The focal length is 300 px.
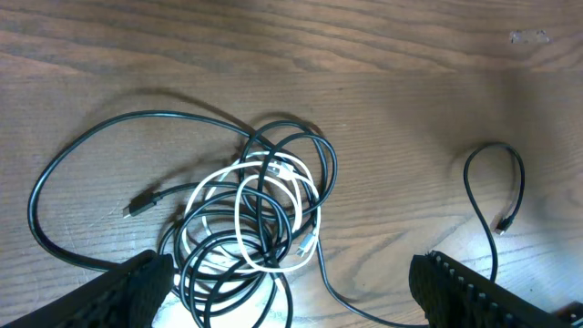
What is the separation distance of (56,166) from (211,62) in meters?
0.14

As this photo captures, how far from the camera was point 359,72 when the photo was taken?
0.30 meters

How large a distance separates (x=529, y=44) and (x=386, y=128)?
0.27 meters

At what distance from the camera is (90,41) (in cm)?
21.5

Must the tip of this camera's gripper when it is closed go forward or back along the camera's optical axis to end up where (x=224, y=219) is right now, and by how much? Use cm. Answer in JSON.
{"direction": "forward", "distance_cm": 16.6}

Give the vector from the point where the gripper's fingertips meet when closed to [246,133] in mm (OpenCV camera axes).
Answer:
(-39, -60, 155)

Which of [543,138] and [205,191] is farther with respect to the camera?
[543,138]

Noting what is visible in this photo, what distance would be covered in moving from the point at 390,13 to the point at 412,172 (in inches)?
6.88

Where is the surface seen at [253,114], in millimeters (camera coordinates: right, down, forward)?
(-36, -45, 265)

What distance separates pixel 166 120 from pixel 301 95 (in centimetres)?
12.2

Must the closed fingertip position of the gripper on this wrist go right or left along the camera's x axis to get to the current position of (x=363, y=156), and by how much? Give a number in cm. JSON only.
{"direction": "right", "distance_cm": 7.4}

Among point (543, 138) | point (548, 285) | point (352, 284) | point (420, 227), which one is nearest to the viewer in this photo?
point (352, 284)

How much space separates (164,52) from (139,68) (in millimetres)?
23

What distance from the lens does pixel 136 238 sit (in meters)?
0.24

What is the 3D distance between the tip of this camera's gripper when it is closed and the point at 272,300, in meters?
0.20

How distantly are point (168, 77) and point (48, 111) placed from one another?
8.5 cm

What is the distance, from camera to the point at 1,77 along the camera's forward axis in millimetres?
198

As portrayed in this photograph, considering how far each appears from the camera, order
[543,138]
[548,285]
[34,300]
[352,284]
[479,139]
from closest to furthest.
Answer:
[34,300], [352,284], [479,139], [543,138], [548,285]

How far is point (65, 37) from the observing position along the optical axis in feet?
0.69

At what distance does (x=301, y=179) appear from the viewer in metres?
0.28

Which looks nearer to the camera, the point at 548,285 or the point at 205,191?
the point at 205,191

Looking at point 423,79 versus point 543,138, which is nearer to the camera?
point 423,79

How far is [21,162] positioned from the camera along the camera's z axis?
0.674 ft

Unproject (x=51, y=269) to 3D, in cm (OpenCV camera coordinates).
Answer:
(-18.0, 7.8, 21.7)

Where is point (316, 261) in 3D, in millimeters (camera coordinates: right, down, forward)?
(23, 98, 301)

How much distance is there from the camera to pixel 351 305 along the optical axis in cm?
31.7

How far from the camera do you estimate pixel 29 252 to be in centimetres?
21.1
